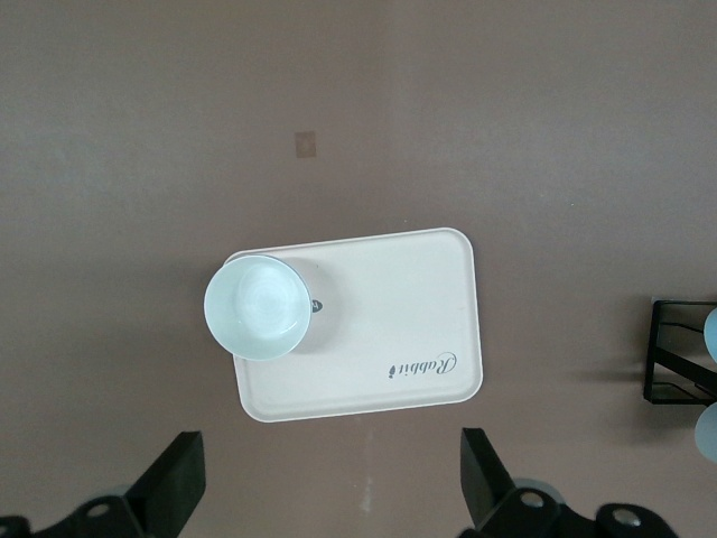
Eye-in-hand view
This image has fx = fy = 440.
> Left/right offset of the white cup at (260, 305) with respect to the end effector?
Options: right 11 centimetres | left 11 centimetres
left 11 centimetres
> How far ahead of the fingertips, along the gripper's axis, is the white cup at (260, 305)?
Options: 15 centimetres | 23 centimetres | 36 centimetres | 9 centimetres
36 centimetres
